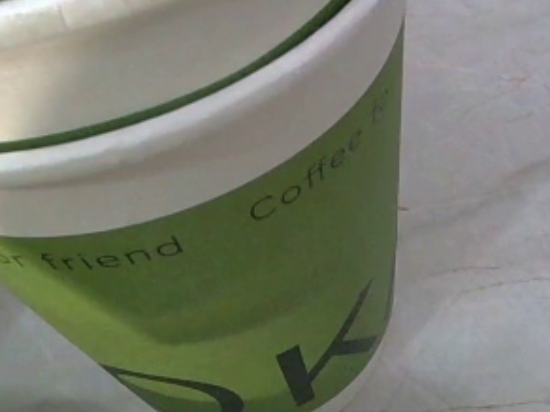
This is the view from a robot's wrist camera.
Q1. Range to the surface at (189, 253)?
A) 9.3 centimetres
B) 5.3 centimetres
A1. A

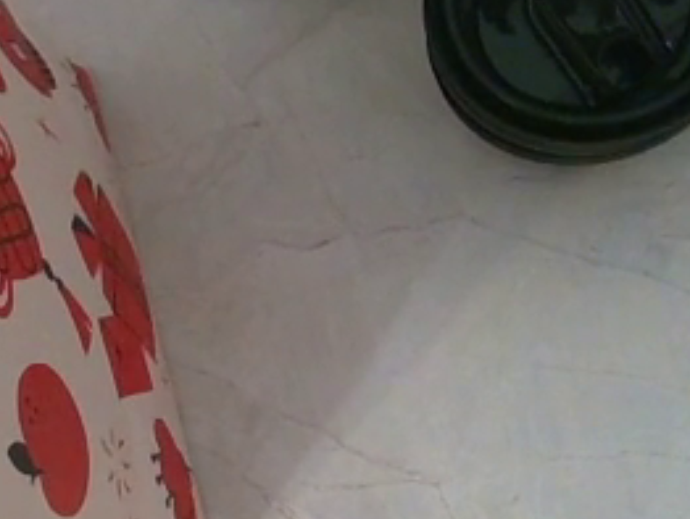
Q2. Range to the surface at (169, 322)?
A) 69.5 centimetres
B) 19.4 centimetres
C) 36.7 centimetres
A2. C

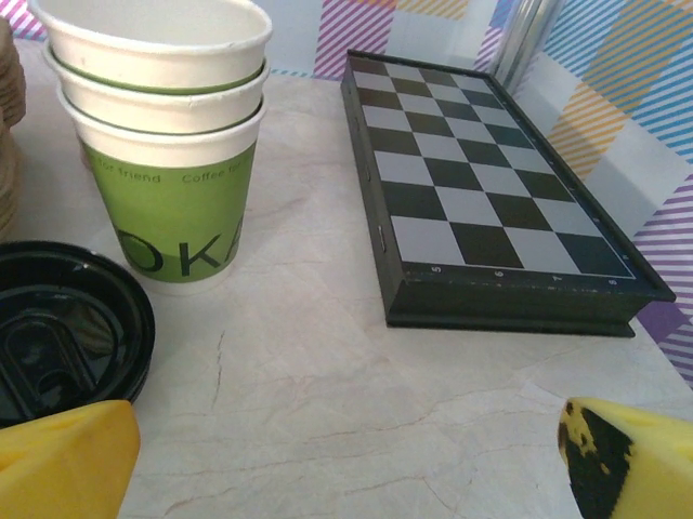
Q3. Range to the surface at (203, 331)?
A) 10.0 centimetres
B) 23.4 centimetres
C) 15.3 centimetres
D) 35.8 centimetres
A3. B

